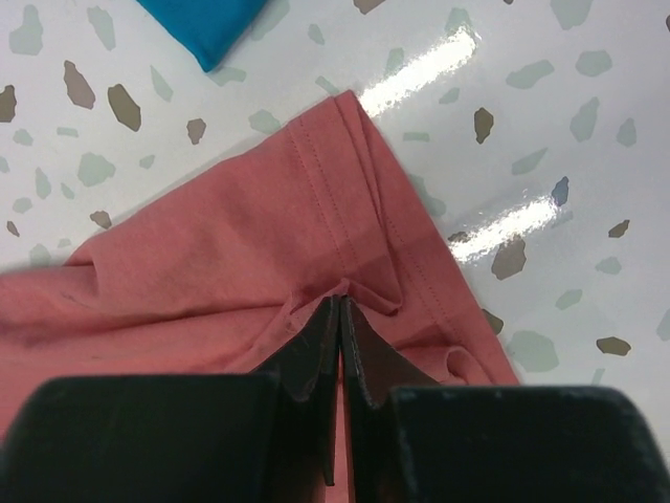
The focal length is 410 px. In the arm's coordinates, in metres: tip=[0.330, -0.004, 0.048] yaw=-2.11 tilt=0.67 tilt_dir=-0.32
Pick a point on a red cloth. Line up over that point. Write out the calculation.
Red cloth: at (205, 280)
Spot straight below the gripper: (352, 284)
Error right in the image ≈ -0.064 m
Error up in the image ≈ 0.000 m
Image right, in the arm's axes = (cos(yaw), sin(yaw)) = (cos(-2.11), sin(-2.11)) = (-0.513, -0.858)
Image up, in the arm's axes = (-sin(yaw), cos(yaw)) = (0.858, -0.513)
Move = error right × image right + error up × image up = -0.064 × (-0.513, -0.858) + 0.000 × (0.858, -0.513) = (0.033, 0.055) m
New position = tip + move = (0.330, -0.004) + (0.033, 0.055) = (0.363, 0.051) m
Distance to move = √(0.033² + 0.055²) = 0.064 m
Lined up before moving (within 0.02 m)? 0.064 ≥ 0.02, so no
